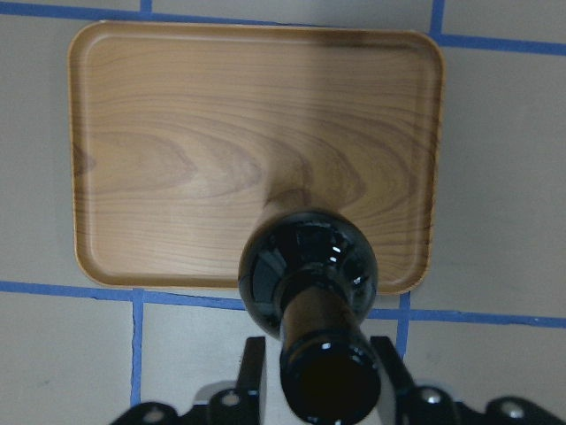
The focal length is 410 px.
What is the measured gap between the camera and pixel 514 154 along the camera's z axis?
358mm

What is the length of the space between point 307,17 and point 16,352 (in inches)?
15.80

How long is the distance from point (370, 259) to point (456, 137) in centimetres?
20.5

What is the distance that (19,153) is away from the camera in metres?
0.35

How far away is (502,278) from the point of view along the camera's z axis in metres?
0.37

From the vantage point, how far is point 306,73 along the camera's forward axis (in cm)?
34.5

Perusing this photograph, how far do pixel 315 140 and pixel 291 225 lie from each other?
169 millimetres

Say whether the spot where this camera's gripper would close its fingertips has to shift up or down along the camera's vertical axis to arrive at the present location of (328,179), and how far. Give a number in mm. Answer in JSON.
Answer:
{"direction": "up", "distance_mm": 87}

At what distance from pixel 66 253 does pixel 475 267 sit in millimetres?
369

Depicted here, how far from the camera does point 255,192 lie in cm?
35.8

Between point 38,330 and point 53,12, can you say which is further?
point 38,330

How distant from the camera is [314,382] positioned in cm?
12.1

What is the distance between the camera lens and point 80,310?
375 millimetres

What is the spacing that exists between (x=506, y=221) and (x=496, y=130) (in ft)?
0.27

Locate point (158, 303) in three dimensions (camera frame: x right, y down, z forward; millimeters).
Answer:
(-117, 84, 375)

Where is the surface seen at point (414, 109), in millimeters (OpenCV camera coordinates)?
(109, -87, 349)

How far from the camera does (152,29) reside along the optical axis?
1.116ft

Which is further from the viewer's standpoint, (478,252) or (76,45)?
(478,252)

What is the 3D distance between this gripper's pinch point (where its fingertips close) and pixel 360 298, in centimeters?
4.5

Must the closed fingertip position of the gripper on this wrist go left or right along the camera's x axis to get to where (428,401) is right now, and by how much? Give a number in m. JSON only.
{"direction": "right", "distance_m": 0.026}

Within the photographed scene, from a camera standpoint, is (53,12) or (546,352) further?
(546,352)

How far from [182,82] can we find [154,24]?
0.170 feet

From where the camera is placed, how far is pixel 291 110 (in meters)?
0.35

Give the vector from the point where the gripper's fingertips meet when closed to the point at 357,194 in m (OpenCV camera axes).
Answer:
(0.050, -0.074, 0.198)

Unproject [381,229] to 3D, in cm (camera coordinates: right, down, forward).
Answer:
(8.4, 1.6, 36.2)
